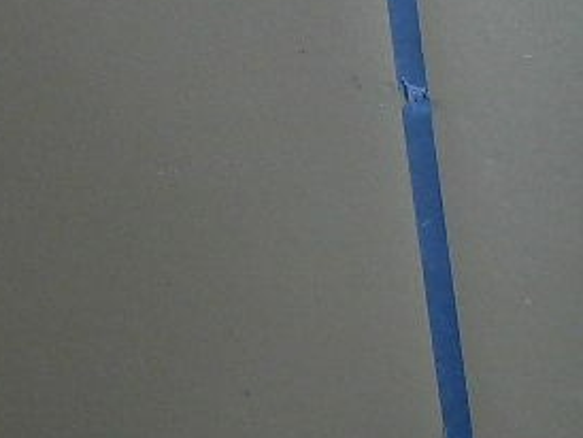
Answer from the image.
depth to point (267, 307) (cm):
34
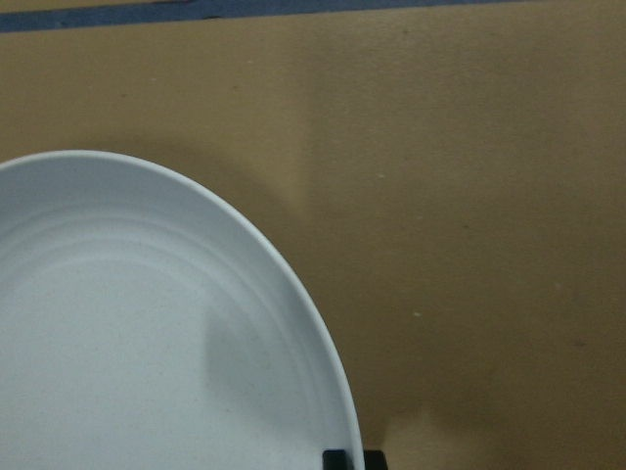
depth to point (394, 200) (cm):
18
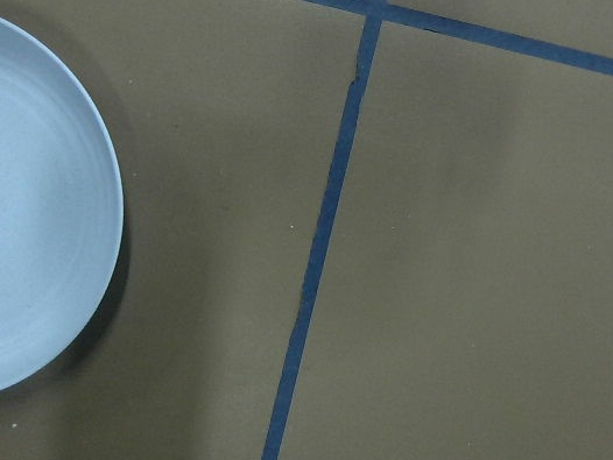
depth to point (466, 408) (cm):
34
